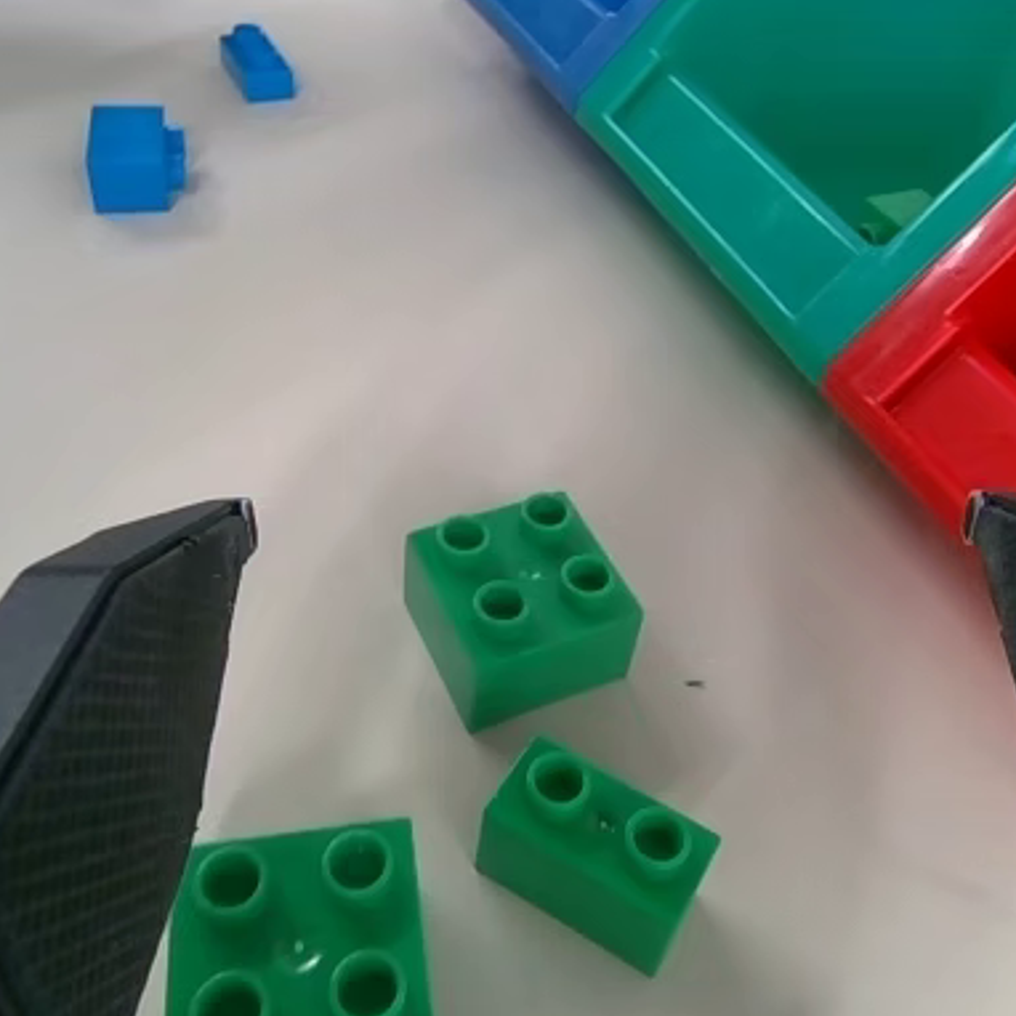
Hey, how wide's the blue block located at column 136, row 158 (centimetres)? 2.4 centimetres
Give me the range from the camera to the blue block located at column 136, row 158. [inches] 10.4 inches
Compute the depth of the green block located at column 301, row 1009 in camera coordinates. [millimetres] 123 millimetres
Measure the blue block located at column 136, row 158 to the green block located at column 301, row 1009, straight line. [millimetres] 215 millimetres
